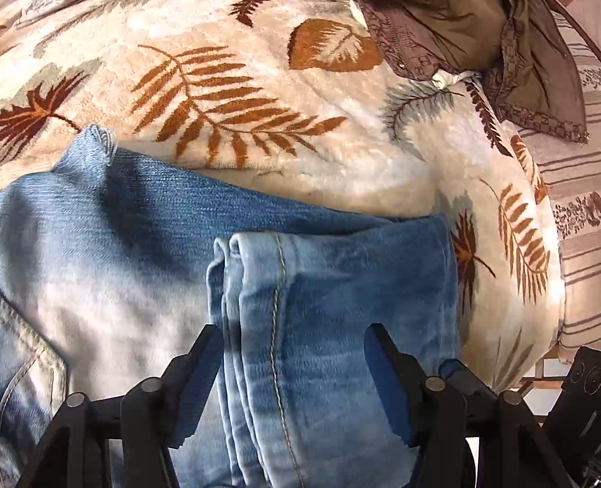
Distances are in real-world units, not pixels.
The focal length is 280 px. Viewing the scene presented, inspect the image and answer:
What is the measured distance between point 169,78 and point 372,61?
0.752 ft

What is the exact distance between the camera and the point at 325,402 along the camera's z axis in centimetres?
12.5

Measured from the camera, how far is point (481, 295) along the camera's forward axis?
0.213 m

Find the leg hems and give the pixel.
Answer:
(263, 268)

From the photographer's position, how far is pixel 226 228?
0.433 feet

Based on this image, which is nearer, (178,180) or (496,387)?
(178,180)

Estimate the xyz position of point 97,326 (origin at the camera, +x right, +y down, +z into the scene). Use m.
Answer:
(-0.097, 0.038, 0.103)

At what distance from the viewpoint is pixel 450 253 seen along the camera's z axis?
16.1cm

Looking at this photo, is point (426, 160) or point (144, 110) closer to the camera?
point (144, 110)

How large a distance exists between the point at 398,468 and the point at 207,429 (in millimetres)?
113

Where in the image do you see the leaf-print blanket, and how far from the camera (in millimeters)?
(227,95), 187 millimeters

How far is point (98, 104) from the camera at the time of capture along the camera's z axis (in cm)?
14.6

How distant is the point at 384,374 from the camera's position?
0.089 m

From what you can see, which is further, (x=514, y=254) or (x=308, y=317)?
(x=514, y=254)

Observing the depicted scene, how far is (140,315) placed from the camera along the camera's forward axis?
113 mm

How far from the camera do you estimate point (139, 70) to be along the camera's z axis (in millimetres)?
165

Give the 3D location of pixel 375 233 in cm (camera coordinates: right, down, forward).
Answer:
(3.8, -0.5, 13.8)

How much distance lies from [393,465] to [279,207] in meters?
0.162

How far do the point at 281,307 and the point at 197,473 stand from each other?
9.7 centimetres

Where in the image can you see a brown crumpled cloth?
[468,18]
